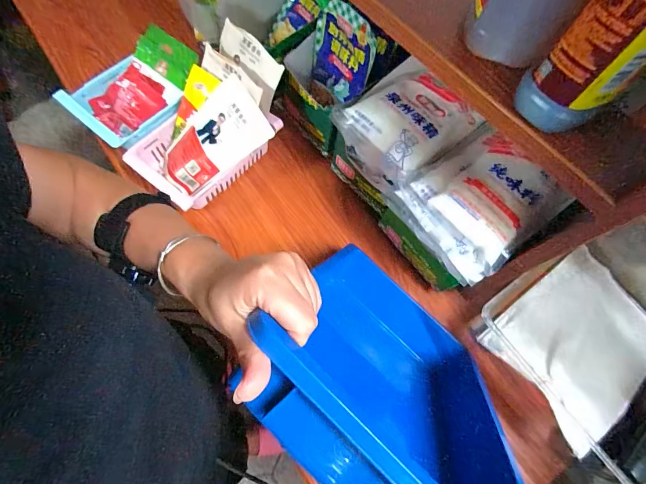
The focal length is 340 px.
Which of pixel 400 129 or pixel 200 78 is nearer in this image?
pixel 400 129

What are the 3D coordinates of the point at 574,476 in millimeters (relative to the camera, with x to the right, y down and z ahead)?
(358, 335, 488)

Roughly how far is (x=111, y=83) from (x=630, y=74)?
726 mm

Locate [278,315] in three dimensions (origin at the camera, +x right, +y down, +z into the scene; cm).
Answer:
(-2.6, 4.4, 19.6)

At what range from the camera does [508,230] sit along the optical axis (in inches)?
17.11

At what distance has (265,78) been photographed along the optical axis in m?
0.539

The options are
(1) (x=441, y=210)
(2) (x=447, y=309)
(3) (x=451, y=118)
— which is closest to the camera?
(1) (x=441, y=210)

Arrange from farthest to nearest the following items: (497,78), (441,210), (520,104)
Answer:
(441,210) → (497,78) → (520,104)

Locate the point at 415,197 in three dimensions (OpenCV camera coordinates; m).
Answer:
(0.123, -0.060, 0.462)

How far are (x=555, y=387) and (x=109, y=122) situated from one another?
2.678 ft

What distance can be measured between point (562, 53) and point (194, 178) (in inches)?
19.58

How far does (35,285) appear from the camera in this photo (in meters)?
0.875

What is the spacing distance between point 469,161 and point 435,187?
0.061 metres

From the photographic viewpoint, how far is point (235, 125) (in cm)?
53.8

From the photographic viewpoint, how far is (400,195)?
0.474 m

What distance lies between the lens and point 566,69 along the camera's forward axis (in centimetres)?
29.3

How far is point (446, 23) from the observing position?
48.4cm

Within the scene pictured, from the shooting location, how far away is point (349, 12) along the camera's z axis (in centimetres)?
49.9

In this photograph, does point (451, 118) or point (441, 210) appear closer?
point (441, 210)

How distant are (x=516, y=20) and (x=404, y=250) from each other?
0.328 meters

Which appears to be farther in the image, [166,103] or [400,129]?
[166,103]

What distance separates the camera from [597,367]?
1.501 feet

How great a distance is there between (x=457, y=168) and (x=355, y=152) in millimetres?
154
